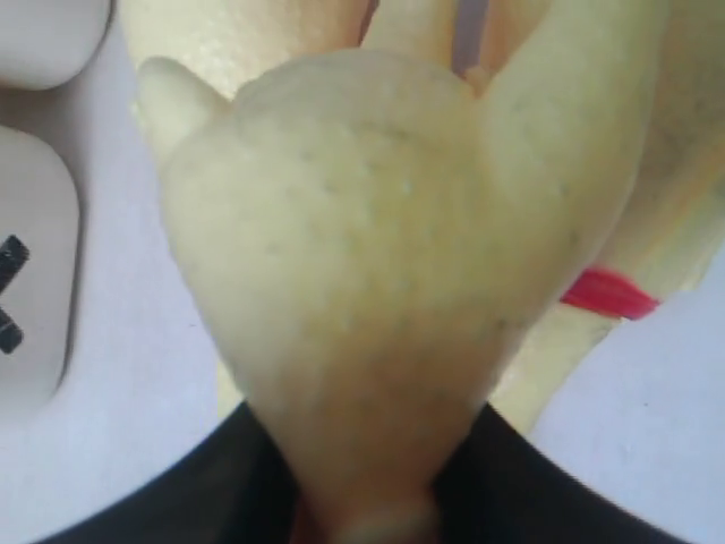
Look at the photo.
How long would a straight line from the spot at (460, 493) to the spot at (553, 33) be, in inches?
~3.1 in.
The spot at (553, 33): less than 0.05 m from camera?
No.
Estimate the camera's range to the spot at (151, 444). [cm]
~27.2 cm.
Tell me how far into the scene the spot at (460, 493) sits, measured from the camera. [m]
~0.081 m.
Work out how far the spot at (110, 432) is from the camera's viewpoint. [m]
~0.283 m.
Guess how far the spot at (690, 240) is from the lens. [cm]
~14.1 cm.
